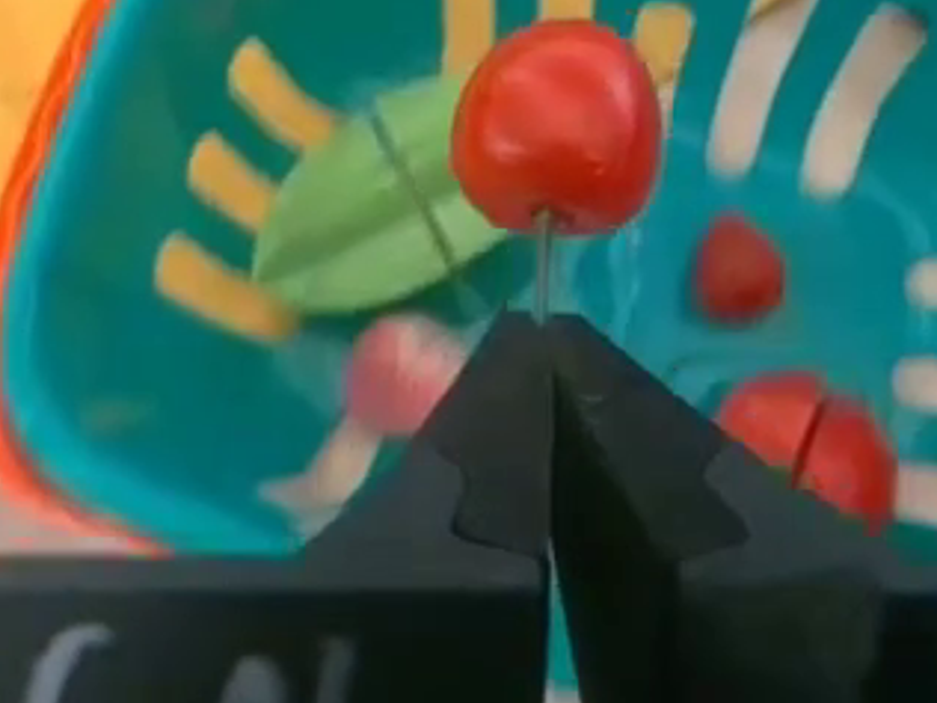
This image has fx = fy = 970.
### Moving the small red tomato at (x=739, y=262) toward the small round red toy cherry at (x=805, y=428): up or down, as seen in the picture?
down

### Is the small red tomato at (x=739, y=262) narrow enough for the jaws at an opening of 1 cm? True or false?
False.

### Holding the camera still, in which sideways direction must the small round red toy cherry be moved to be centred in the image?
left

